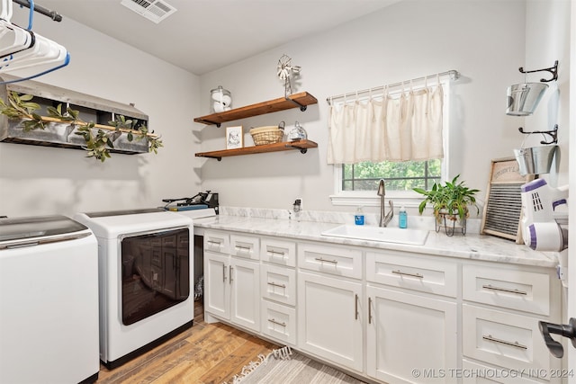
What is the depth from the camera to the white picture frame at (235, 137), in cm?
290.6
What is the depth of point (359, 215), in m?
2.184
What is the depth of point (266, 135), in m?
2.520
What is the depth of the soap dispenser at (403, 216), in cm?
201.0
